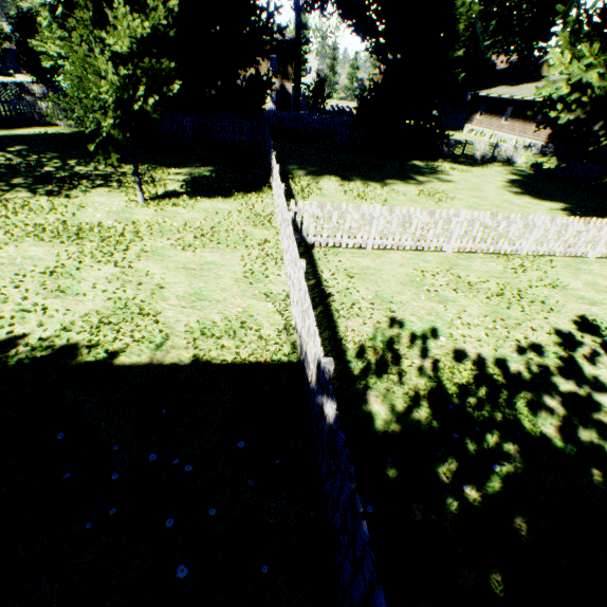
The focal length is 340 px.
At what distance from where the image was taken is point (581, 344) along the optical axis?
6922mm

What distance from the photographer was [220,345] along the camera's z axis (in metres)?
5.84

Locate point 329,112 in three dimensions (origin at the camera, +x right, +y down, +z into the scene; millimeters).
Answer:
(3748, -27561, 49022)

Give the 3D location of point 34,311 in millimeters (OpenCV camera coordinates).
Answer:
(-4873, 142, 6114)

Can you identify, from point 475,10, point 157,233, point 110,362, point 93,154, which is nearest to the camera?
point 110,362

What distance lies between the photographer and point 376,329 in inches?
262

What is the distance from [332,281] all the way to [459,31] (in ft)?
71.4

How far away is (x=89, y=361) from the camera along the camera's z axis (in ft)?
16.9

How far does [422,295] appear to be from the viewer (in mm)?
7888

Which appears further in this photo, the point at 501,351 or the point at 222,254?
the point at 222,254

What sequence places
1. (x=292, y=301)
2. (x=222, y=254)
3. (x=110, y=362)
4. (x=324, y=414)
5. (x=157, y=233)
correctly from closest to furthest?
(x=324, y=414) → (x=110, y=362) → (x=292, y=301) → (x=222, y=254) → (x=157, y=233)

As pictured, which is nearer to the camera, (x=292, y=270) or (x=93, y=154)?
(x=292, y=270)

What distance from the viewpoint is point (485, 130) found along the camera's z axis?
4003 cm

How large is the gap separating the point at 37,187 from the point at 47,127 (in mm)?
12302

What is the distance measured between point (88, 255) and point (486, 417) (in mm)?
8850

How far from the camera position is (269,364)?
557 centimetres

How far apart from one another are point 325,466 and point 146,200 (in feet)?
35.8

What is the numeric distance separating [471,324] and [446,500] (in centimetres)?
413

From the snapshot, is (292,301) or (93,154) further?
(93,154)

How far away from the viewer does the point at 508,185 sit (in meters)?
19.5

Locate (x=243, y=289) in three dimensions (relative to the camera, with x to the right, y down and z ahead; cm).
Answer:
(-131, -32, 743)

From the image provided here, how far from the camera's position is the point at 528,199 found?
17112 millimetres

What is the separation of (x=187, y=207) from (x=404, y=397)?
9.43 metres
